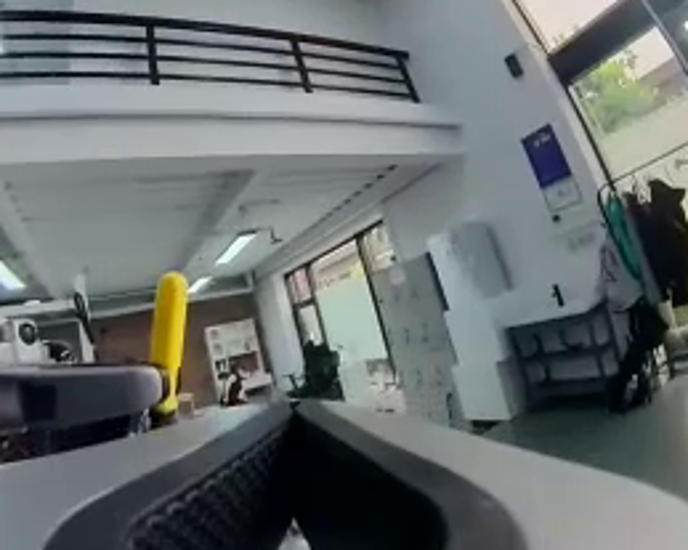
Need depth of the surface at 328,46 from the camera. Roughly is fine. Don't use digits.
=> Three hundred fifty centimetres.
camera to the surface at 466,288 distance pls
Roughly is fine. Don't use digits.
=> Three hundred fifty centimetres.
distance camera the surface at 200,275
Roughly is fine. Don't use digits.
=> Five hundred fifty-eight centimetres.
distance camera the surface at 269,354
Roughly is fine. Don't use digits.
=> Six hundred eighteen centimetres.
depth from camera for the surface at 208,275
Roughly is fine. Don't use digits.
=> Five hundred sixty-seven centimetres.
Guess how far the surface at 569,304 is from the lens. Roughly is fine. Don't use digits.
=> Three hundred eight centimetres.
